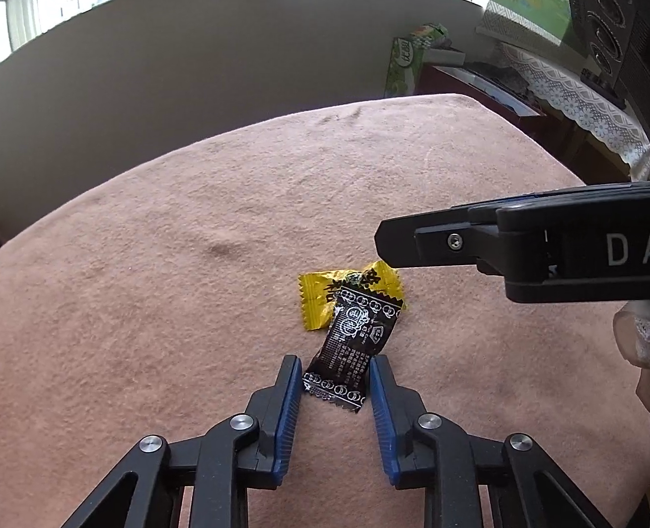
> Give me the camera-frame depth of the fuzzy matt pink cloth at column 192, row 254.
Approx. 6.3 in
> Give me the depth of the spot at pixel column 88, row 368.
Approx. 4.5 in
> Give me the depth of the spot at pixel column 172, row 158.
Approx. 8.6 in
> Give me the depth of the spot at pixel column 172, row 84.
Approx. 19.7 in
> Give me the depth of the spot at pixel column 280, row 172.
Approx. 8.1 in
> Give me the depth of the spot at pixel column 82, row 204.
Approx. 7.3 in
